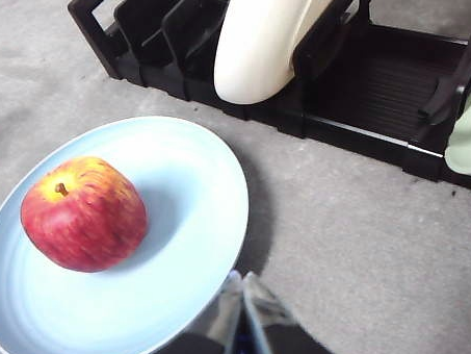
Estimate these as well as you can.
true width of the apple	6.9 cm
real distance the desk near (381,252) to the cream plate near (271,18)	15.1 cm
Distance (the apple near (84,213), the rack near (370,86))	22.8 cm
